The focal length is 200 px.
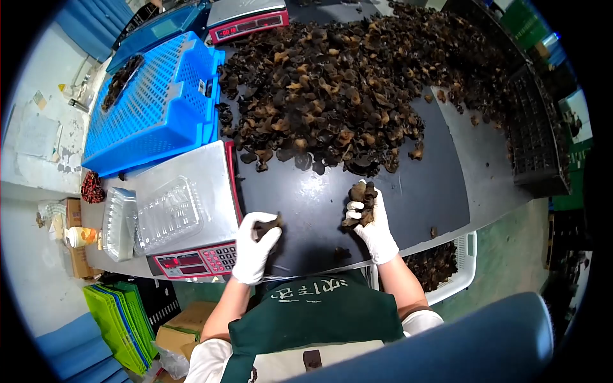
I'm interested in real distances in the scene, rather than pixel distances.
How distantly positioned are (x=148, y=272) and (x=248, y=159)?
19.41 inches

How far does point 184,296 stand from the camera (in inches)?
48.32

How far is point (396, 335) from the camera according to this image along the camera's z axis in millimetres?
185

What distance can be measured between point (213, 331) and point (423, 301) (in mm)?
426

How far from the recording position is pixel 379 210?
1.200 feet

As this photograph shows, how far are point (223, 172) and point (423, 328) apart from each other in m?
0.480

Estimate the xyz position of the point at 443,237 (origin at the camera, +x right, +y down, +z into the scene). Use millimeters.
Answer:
(432, 130, 459)

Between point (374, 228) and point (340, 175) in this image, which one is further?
point (340, 175)

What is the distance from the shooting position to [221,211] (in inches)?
15.05

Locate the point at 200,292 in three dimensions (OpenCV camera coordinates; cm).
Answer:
(-75.4, 75.0, 122.6)

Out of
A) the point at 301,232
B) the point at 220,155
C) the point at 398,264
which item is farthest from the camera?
the point at 301,232

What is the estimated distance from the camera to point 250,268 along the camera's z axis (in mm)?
302

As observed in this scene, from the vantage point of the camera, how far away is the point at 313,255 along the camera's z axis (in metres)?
0.468

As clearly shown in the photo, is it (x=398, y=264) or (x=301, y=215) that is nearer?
(x=398, y=264)

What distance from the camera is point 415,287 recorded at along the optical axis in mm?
317

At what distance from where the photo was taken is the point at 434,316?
239mm

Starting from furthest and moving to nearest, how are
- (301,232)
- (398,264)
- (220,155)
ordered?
(301,232), (220,155), (398,264)

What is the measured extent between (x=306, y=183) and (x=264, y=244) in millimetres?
220

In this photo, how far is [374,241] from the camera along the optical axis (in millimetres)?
363

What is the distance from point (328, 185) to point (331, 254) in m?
0.173

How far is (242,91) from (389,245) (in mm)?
573

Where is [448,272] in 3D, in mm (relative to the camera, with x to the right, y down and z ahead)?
(799, 417, 765)

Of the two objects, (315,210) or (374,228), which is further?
(315,210)
